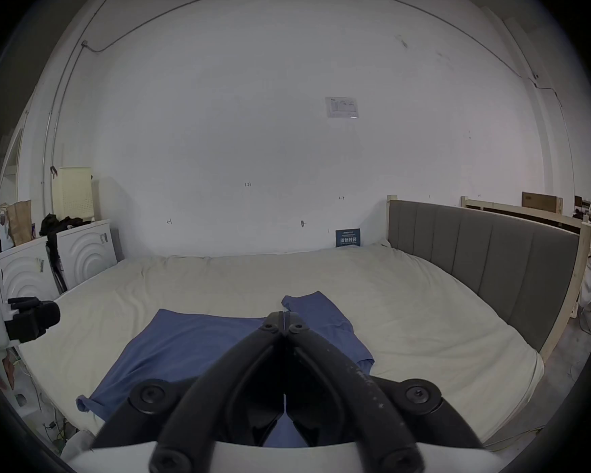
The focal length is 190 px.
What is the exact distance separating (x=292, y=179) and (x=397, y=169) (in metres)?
0.751

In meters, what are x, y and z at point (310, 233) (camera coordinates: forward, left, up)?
(1.269, -0.100, 0.021)

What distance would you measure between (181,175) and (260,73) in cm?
92.0

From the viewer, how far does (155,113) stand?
1014 mm

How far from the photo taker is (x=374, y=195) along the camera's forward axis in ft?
4.033

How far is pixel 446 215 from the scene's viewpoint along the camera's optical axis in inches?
24.43

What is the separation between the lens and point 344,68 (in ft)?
3.324

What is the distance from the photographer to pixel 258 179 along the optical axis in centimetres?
118.0

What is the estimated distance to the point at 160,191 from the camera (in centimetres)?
116.0

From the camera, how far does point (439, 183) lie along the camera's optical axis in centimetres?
122.2

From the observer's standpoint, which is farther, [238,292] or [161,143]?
[161,143]

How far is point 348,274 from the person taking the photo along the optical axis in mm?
818

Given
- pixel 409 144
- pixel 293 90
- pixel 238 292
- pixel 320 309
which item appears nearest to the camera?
pixel 320 309

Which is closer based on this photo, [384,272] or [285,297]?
[285,297]

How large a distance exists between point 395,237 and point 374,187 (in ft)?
1.217

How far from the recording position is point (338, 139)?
1.141 meters

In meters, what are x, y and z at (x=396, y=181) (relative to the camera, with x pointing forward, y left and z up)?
(1.213, -0.724, 0.382)

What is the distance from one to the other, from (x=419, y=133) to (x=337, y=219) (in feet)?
3.134

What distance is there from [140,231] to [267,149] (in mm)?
1195

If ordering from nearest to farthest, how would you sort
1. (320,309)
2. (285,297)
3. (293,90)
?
(320,309) → (285,297) → (293,90)

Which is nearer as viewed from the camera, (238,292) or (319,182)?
(238,292)

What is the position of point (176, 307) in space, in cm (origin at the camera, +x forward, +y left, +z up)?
(59.2, 43.8, -26.5)

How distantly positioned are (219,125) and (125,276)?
1.130 metres
